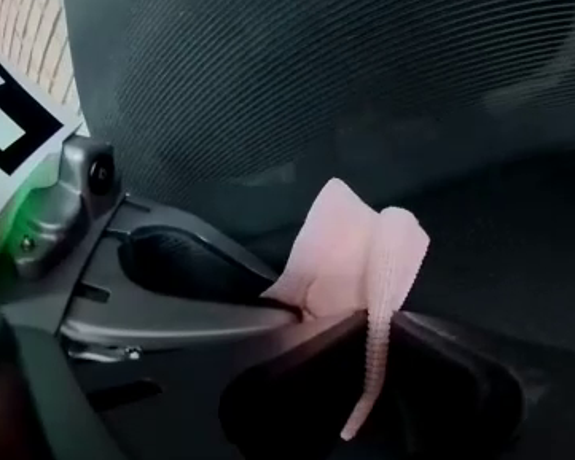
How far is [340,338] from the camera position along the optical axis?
8.8 centimetres

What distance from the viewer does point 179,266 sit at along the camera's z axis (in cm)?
14.3

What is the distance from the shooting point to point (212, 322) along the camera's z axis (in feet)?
0.34

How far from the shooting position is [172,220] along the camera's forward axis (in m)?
0.14

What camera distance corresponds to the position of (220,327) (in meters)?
0.10

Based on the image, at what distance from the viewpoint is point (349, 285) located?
0.13 meters

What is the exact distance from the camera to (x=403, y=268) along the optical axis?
0.336 ft

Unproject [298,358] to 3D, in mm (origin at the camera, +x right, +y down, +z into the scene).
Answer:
(1, 39, 72)

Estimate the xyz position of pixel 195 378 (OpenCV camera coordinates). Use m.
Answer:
(-0.026, 0.038, 0.062)

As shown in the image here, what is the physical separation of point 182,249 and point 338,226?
8.8 cm

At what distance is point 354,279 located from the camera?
0.13 m

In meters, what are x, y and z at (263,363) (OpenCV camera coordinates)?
(-0.008, 0.037, 0.067)

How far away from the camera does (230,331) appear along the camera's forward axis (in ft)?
0.34
